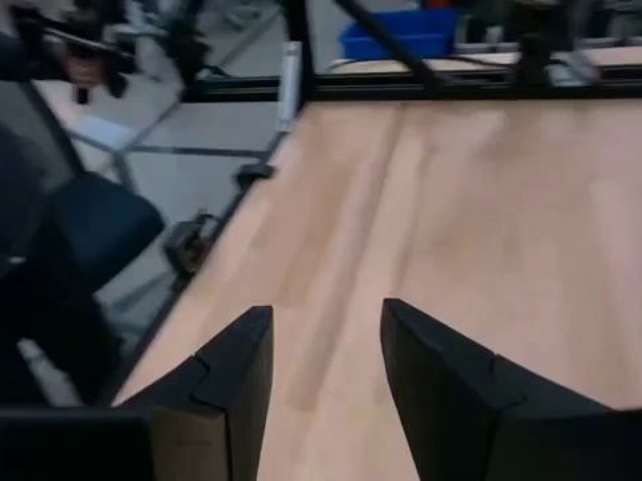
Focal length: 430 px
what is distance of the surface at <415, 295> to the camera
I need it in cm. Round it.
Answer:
44 centimetres
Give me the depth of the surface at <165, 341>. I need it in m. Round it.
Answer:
0.43 metres
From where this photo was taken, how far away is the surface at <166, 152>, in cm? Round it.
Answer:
251 centimetres
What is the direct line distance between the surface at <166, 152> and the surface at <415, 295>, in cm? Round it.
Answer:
237 centimetres
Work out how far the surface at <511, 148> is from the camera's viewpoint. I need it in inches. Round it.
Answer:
24 inches
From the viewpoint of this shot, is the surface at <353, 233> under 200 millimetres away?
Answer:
nope
